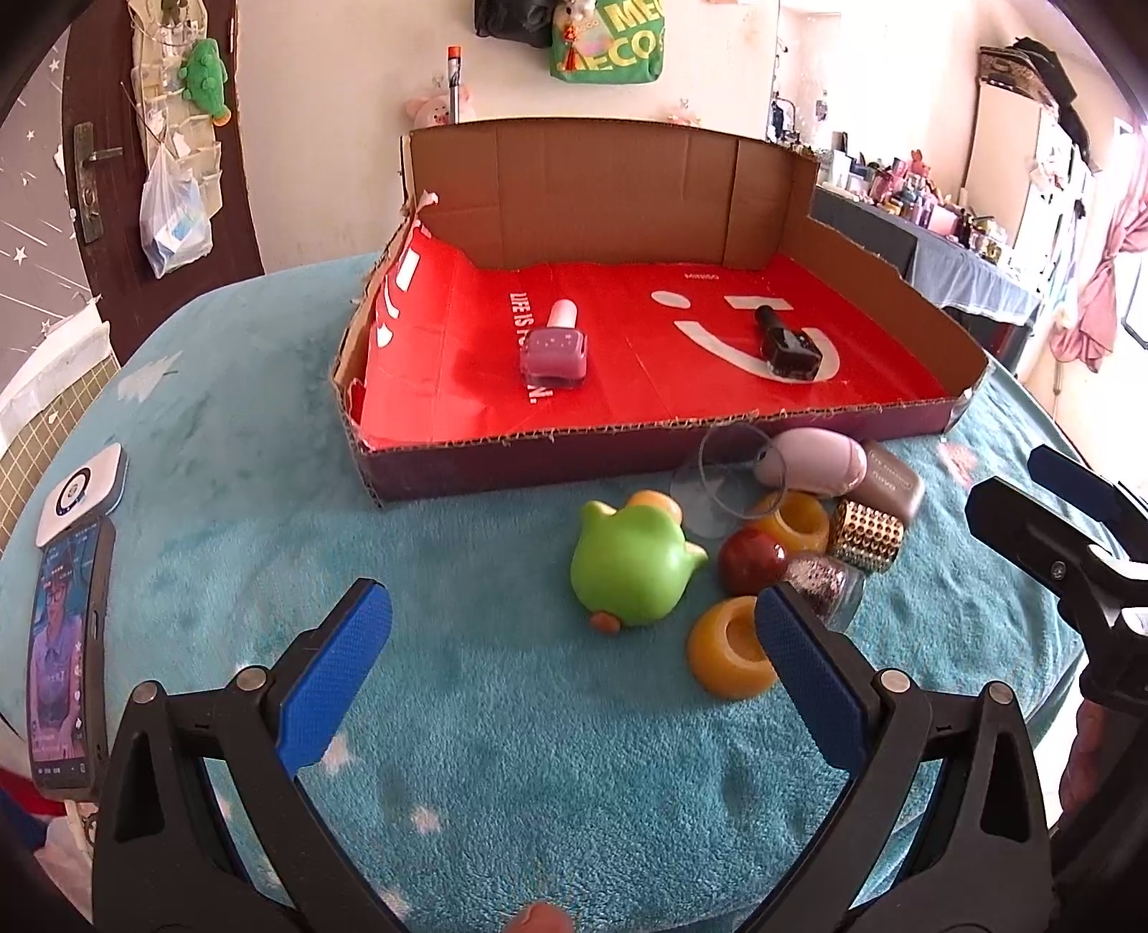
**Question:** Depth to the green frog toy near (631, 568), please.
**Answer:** 13.4 cm

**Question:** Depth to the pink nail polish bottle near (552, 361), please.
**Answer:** 22.7 cm

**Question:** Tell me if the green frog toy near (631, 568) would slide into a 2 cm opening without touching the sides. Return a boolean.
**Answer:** false

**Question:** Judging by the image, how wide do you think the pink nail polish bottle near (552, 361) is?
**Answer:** 3.4 cm

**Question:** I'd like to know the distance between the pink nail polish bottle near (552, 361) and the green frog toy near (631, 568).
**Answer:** 12.9 cm

